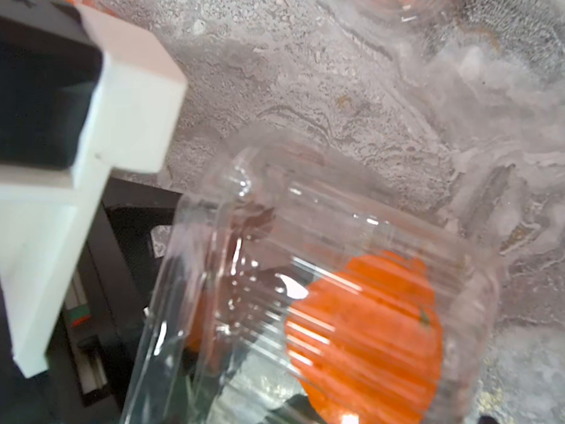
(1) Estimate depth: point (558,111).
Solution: Depth: 0.166 metres.
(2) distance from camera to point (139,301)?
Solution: The camera is 0.137 metres from point (139,301).
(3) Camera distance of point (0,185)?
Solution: Estimated at 0.092 metres.
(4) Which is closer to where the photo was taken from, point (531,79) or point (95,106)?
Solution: Going with point (95,106).
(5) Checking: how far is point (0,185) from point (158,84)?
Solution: I'd say 0.039 metres.
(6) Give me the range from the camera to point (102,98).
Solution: Estimated at 0.094 metres.
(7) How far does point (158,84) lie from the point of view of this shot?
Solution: Its depth is about 0.098 metres.
